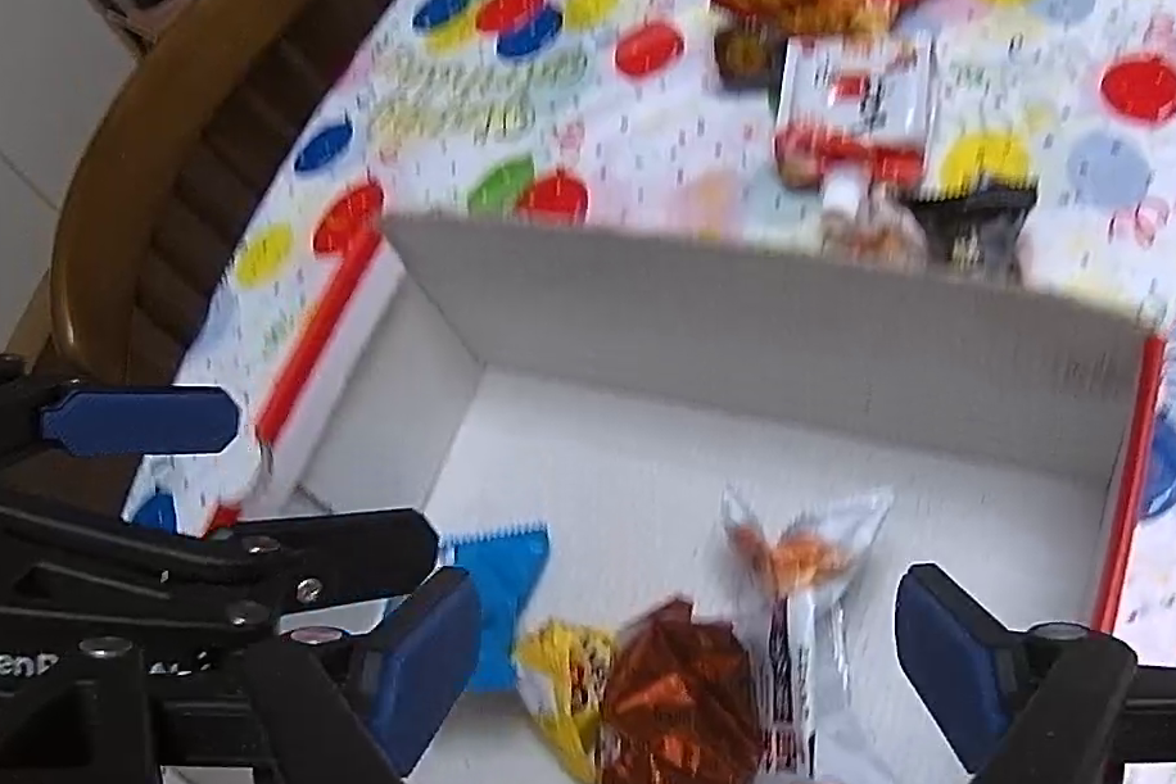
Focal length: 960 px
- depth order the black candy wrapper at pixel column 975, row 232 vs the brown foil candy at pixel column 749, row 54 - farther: the brown foil candy
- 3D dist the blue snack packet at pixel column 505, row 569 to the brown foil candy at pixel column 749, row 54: 269 mm
